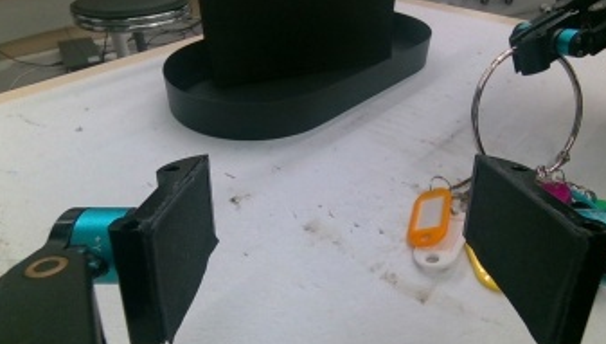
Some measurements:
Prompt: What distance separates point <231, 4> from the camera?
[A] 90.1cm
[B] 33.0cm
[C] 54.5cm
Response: [B]

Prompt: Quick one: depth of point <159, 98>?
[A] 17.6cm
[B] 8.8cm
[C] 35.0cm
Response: [C]

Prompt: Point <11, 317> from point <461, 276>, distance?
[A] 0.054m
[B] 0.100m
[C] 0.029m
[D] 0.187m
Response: [D]

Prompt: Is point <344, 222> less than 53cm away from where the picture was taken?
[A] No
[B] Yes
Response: [B]

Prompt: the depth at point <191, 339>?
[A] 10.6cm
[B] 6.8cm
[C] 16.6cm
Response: [C]

